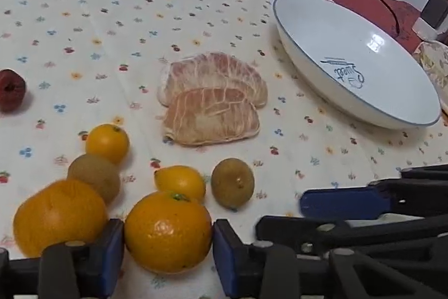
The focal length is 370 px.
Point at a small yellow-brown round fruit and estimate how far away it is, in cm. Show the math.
Location: (98, 172)
Edge pixels: (74, 159), (119, 190)
Apparent size = √((119 − 74)² + (190 − 159)²) = 55 px
Actual size ≈ 2.8 cm
Distance = focal length × actual size ÷ apparent size = 370 × 2.8 ÷ 55 = 18.8 cm
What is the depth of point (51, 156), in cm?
20.7
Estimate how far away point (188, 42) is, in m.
0.321
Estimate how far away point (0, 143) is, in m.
0.204
